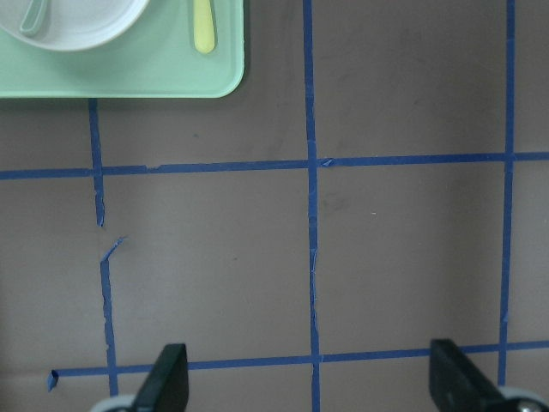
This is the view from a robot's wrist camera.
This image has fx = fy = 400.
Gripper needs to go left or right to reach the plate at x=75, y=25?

Left.

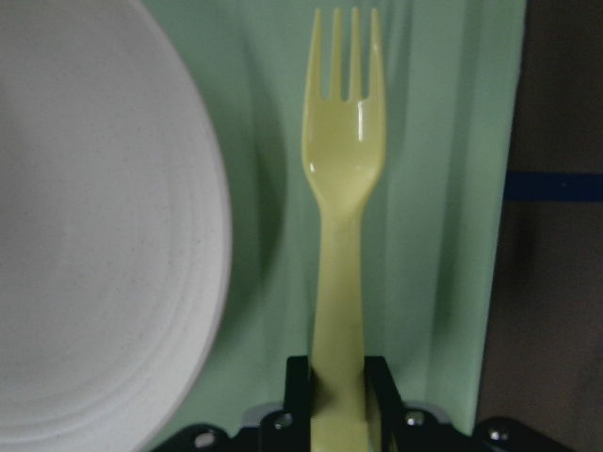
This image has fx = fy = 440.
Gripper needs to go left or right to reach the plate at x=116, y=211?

Left.

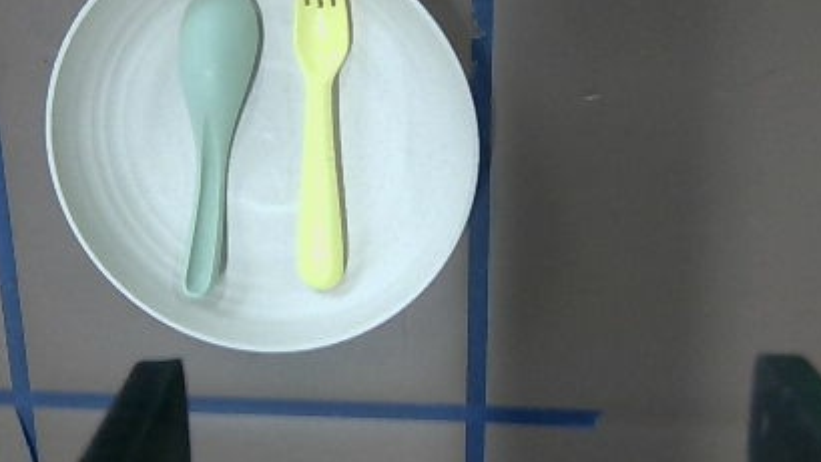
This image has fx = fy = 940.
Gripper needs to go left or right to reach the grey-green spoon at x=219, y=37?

Left.

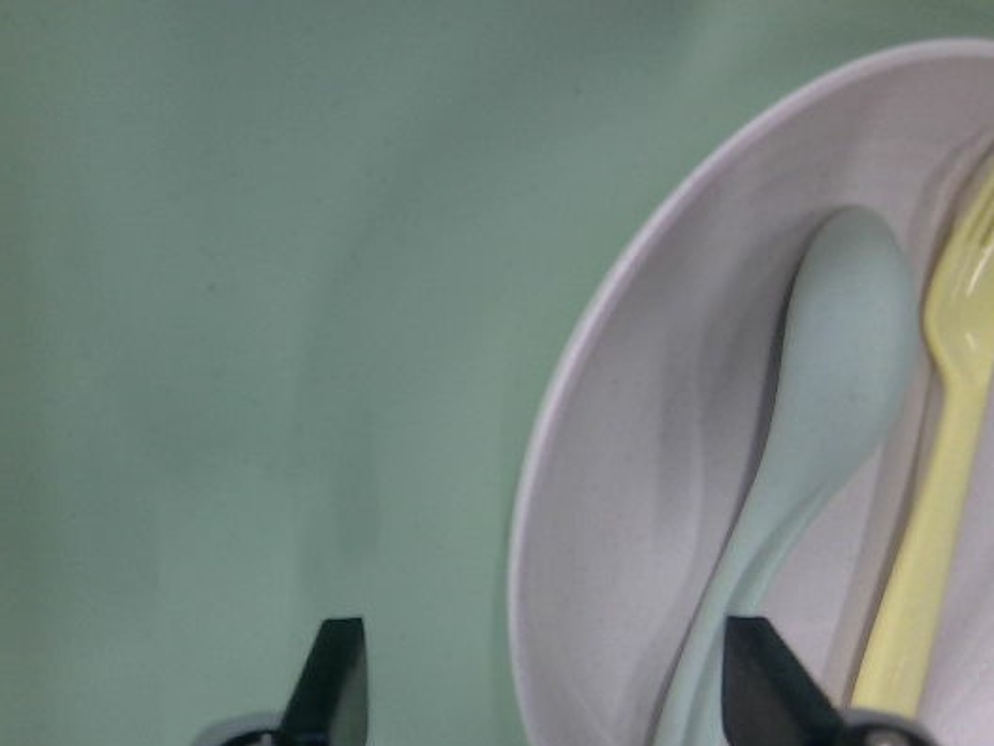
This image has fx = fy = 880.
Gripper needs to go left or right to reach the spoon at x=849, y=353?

Right.

